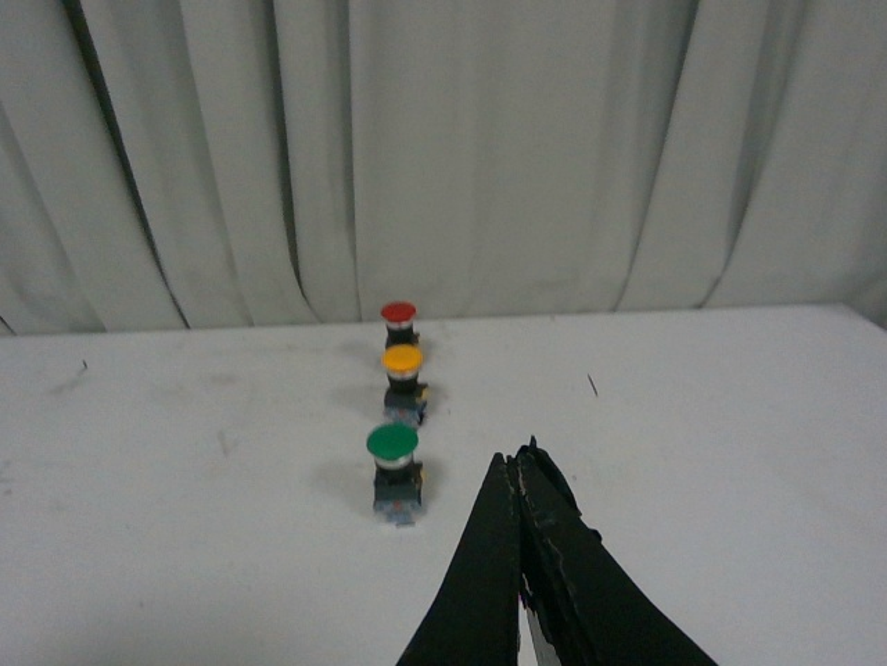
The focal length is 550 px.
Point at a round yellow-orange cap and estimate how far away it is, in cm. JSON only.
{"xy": [402, 360], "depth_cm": 49.9}
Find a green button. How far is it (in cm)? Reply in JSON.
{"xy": [390, 443], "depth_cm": 39.9}
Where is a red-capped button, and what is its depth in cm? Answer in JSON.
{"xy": [402, 311], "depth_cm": 58.5}
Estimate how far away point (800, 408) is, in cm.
54.6
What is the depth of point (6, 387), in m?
0.613
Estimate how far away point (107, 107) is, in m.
0.572
